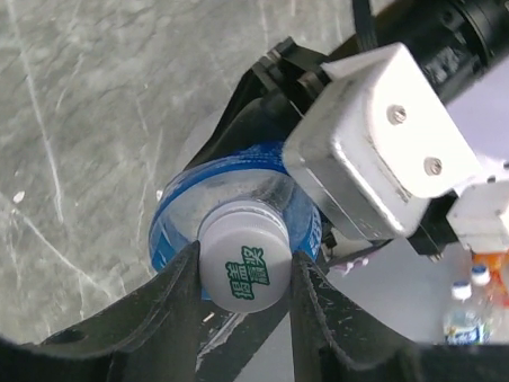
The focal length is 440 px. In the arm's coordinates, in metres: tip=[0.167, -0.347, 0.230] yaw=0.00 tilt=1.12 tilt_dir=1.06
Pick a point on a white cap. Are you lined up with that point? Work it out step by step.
White cap: pixel (260, 263)
Where the gripper would land, going straight down: (250, 255)
Gap right in the picture: about -0.016 m, ignoring height (the point only appears right of the landing spot because of the viewpoint)
Gap up in the picture: about 0.000 m
Picture right, in the arm's axes = (cos(yaw), sin(yaw)) = (cos(0.00), sin(0.00)) = (1.000, 0.000)
Picture up, in the arm's axes = (-sin(yaw), cos(yaw)) = (0.000, 1.000)
Move = gap right * picture right + gap up * picture up = -0.016 * (1.000, 0.000) + 0.000 * (0.000, 1.000) = (-0.016, 0.000) m
New position = tip + move = (0.167, -0.347) + (-0.016, 0.000) = (0.151, -0.347) m
Distance to move = sqrt((-0.016)^2 + 0.000^2) = 0.016 m
Lined up (within 0.02 m)? 0.016 < 0.02, so yes
